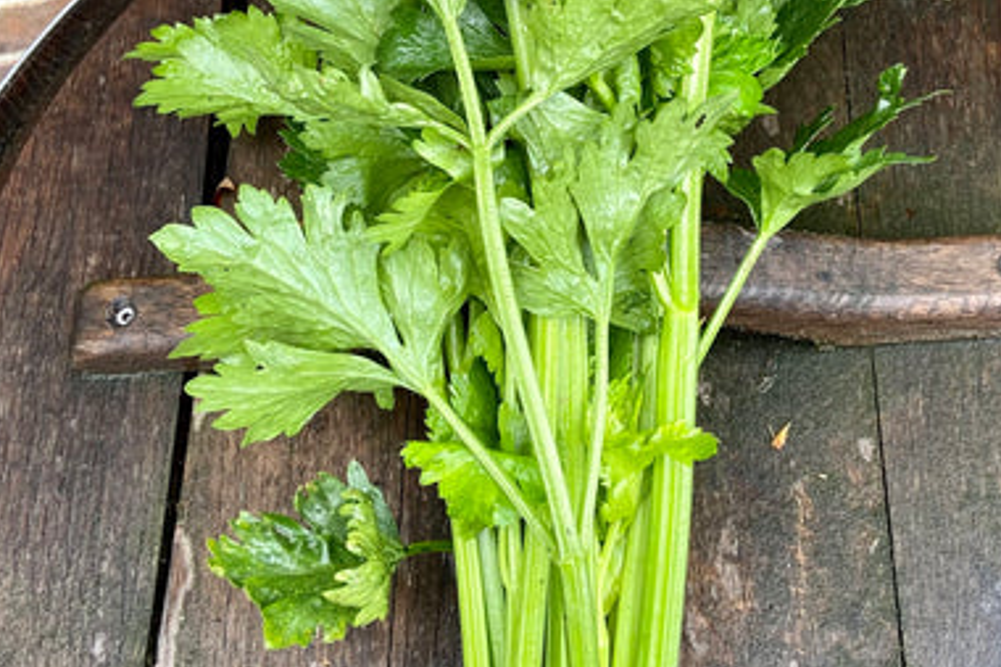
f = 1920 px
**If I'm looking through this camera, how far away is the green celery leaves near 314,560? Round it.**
approximately 72 centimeters

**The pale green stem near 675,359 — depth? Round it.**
approximately 73 centimeters

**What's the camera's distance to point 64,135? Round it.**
approximately 87 centimeters

